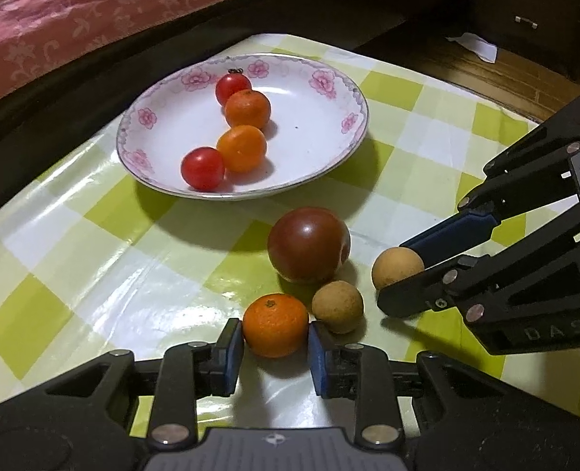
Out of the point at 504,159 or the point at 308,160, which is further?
the point at 308,160

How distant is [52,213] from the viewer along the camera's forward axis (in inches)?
8.87

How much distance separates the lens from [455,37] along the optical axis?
114.3 cm

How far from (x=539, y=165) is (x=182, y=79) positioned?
0.920ft

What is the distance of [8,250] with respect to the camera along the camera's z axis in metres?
0.201

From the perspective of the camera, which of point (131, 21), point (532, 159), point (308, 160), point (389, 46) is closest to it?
point (532, 159)

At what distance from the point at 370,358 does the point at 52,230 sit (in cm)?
23.0

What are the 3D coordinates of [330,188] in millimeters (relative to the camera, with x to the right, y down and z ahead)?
(28, -32, 238)

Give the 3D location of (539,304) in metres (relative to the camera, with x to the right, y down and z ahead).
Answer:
(0.069, 0.019, 0.080)

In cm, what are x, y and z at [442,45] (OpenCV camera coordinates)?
(55.9, -69.0, 108.0)

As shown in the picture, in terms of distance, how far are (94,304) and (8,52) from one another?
21.7 cm

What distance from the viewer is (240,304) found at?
0.185 meters

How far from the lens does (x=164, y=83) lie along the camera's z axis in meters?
0.276

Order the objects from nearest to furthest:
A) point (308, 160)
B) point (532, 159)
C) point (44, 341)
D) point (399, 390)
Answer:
point (399, 390) → point (532, 159) → point (44, 341) → point (308, 160)

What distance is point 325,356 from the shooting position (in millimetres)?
116

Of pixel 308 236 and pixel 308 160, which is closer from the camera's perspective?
pixel 308 236

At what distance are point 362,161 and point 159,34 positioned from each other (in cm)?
24.1

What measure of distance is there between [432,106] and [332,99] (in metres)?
0.101

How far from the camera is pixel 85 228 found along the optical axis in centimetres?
21.9

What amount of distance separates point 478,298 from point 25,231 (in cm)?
28.3

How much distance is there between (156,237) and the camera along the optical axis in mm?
215

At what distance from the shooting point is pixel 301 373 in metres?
0.160

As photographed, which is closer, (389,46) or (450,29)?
(389,46)
